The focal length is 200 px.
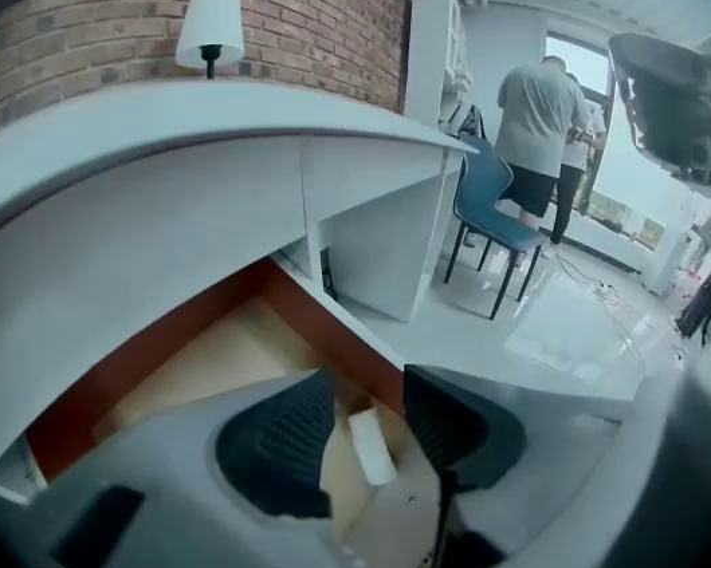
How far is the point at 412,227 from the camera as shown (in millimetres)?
656

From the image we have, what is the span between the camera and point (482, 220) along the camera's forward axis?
862 millimetres

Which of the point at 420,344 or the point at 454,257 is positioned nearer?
the point at 420,344

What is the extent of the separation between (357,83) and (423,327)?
1250mm

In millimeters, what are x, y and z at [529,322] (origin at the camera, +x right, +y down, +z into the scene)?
(925, 217, 883)

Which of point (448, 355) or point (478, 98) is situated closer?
point (448, 355)

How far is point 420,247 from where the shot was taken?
2.223 ft

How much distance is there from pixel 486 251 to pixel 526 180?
0.567 meters

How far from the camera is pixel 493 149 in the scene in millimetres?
856

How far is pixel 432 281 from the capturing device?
114.4 cm

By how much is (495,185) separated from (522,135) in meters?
0.446

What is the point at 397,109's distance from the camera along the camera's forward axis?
113.4cm

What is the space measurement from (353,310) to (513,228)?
87.4 centimetres

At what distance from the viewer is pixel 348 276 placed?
0.958 m

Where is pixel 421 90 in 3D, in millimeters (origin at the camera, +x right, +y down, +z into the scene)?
(423, -1245, 951)

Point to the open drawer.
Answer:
(209, 361)

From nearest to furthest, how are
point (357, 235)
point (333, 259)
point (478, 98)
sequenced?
point (357, 235)
point (333, 259)
point (478, 98)

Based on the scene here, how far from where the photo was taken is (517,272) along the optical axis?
1.226 meters
